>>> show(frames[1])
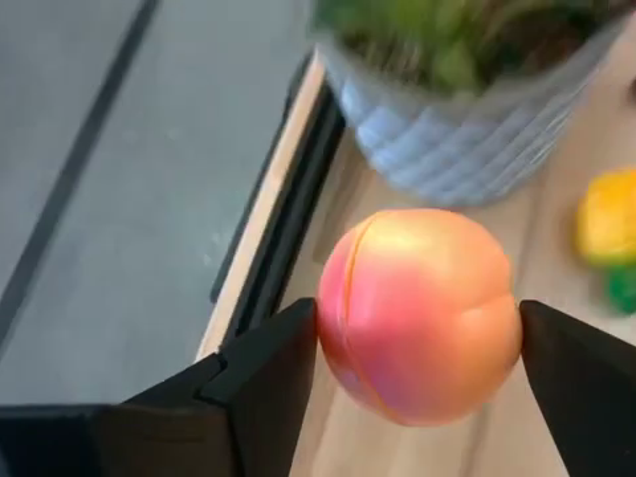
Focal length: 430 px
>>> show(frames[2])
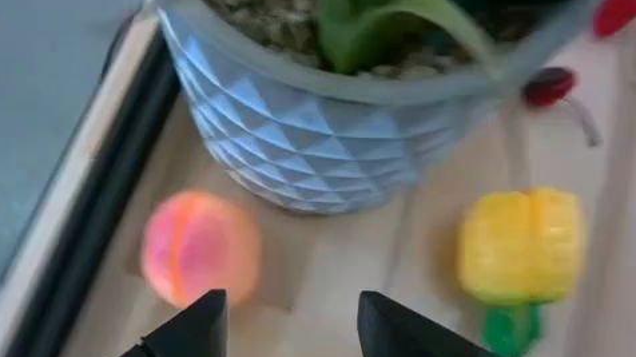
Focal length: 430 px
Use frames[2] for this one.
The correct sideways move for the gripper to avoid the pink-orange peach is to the right.
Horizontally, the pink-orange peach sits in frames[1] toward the right.
